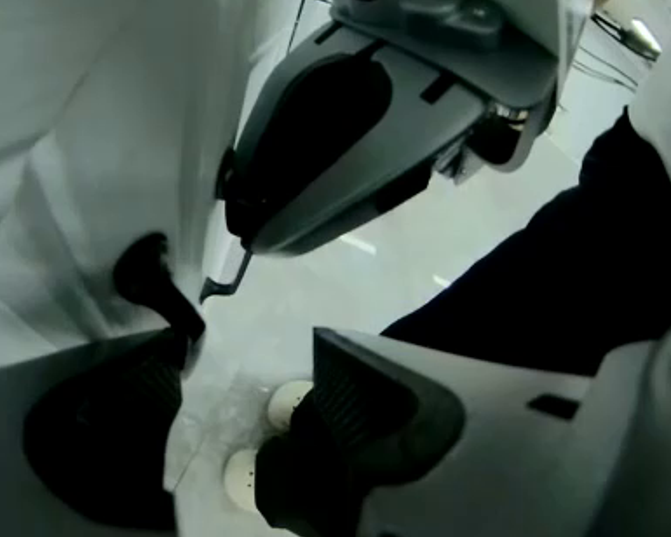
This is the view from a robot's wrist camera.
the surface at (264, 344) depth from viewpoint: 67.0 cm.
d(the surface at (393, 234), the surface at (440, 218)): 45.2 cm.
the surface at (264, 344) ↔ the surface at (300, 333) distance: 11.2 cm.
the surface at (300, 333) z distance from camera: 74.4 cm.
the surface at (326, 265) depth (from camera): 91.2 cm.
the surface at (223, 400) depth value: 55.5 cm.
